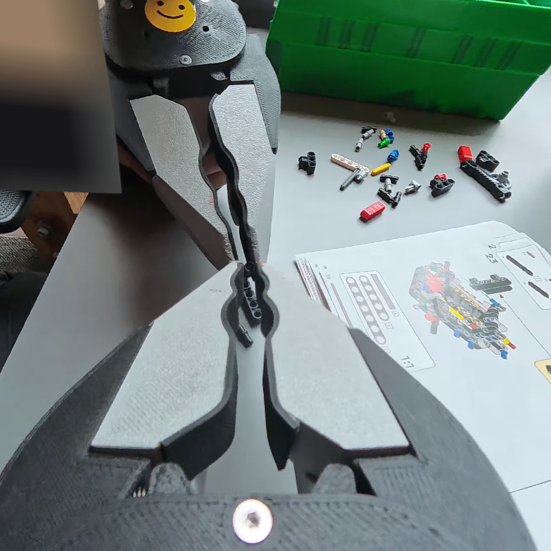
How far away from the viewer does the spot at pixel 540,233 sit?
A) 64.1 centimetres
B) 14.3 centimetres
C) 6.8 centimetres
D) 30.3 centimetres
D

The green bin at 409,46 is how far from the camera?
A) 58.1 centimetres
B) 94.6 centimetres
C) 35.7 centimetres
C

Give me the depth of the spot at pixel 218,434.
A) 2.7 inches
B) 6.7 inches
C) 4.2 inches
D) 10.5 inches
A

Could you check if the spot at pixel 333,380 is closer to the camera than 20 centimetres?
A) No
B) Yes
B

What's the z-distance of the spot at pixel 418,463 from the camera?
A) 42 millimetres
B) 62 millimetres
B

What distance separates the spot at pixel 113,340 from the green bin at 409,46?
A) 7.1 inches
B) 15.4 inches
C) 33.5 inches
B

